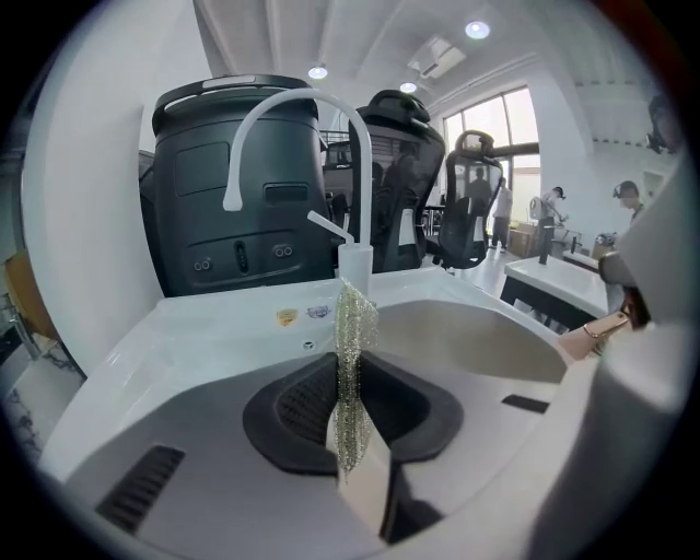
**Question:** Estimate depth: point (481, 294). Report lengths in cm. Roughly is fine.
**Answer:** 28 cm

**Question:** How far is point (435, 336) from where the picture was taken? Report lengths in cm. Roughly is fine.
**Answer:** 25 cm

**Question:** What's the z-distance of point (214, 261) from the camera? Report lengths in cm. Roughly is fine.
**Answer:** 37 cm

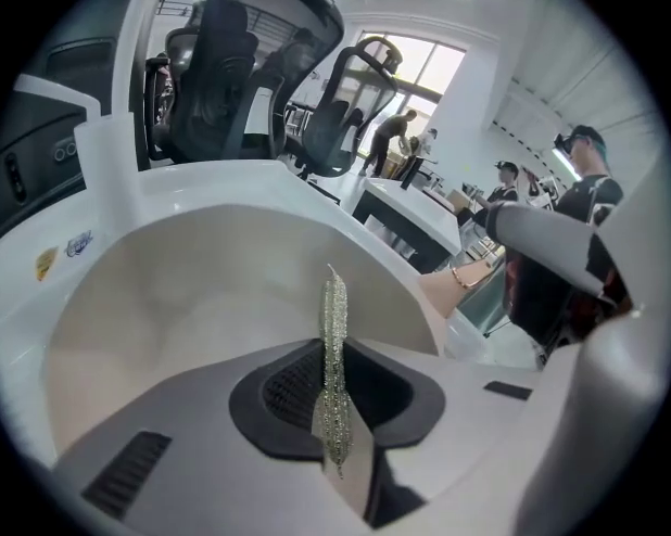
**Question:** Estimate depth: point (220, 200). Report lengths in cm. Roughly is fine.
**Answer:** 16 cm

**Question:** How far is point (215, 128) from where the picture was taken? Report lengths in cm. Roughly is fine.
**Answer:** 33 cm

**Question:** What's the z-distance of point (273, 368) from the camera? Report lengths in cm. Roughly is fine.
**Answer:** 7 cm

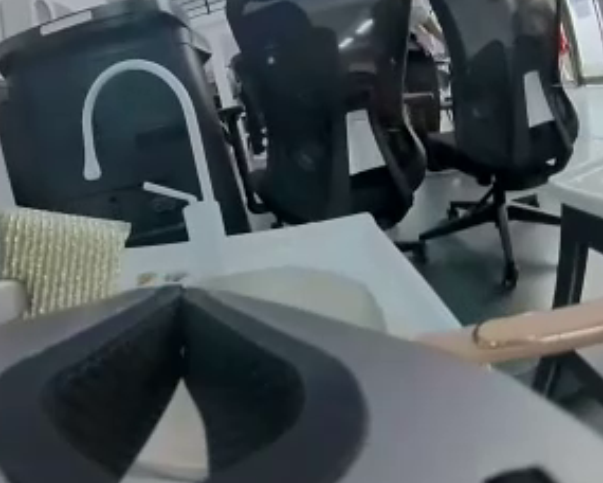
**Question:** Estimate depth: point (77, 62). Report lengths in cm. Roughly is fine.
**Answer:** 50 cm

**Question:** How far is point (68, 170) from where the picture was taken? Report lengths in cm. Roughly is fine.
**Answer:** 59 cm

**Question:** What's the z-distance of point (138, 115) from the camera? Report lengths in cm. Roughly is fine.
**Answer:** 59 cm

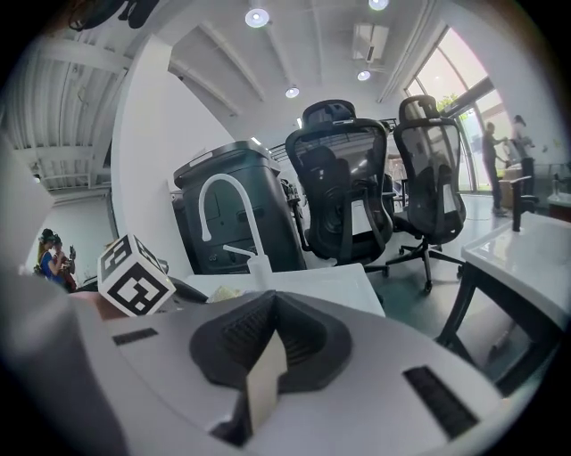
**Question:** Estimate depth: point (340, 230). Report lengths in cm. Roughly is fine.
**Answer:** 65 cm

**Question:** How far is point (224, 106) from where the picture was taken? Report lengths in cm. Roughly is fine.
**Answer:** 373 cm

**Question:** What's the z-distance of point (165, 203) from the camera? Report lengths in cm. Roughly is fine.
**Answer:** 52 cm

